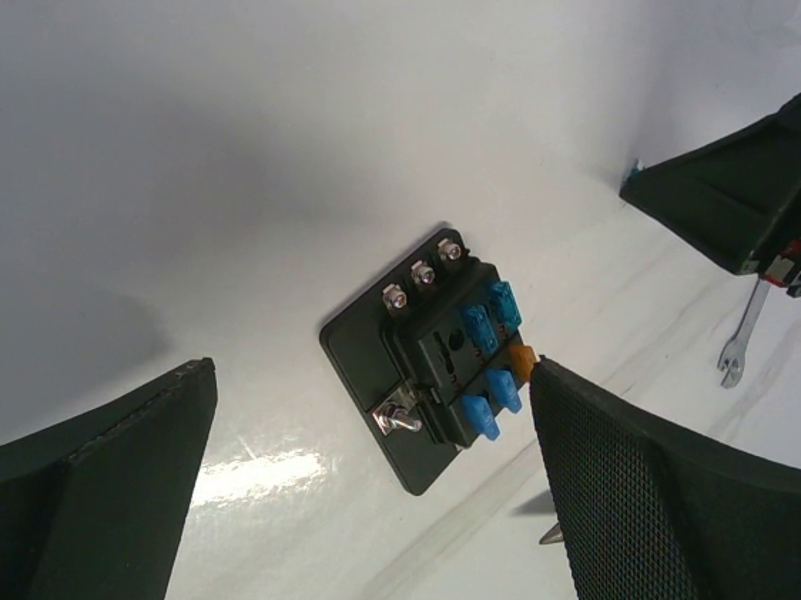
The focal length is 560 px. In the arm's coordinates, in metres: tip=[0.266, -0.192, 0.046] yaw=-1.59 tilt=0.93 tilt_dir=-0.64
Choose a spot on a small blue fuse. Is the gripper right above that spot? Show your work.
Small blue fuse: at (503, 302)
Where the gripper would land: (272, 336)
Gap right in the picture ≈ 0.076 m
Gap up in the picture ≈ 0.007 m
Picture right, in the arm's axes = (cos(yaw), sin(yaw)) = (cos(-1.59), sin(-1.59)) = (-0.019, -1.000)
Picture up, in the arm's axes = (-sin(yaw), cos(yaw)) = (1.000, -0.019)
Move = gap right × picture right + gap up × picture up = 0.076 × (-0.019, -1.000) + 0.007 × (1.000, -0.019) = (0.006, -0.076) m
Target = tip + move = (0.266, -0.192) + (0.006, -0.076) = (0.272, -0.268) m
Length of the move = √(0.006² + (-0.076)²) = 0.076 m
Lined up (within 0.02 m)? 0.076 ≥ 0.02, so no
